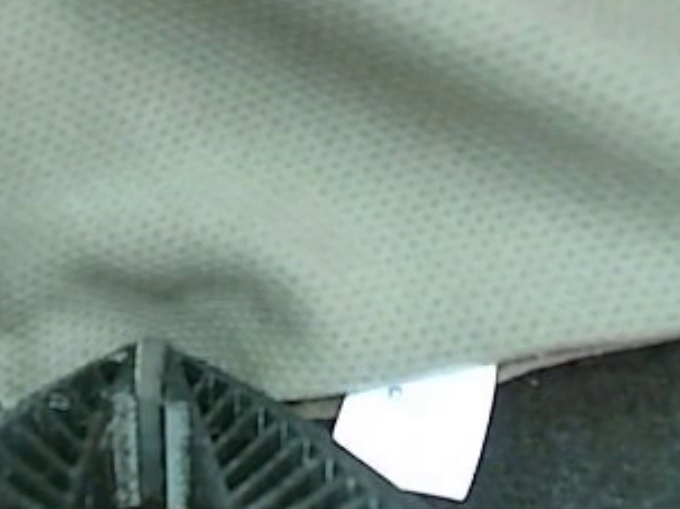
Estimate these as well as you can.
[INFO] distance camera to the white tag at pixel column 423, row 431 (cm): 15.6
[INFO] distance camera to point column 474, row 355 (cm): 14.9
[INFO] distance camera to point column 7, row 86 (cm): 14.4
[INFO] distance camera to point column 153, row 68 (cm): 14.7
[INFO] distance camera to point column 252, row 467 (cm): 11.5
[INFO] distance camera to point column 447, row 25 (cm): 14.3
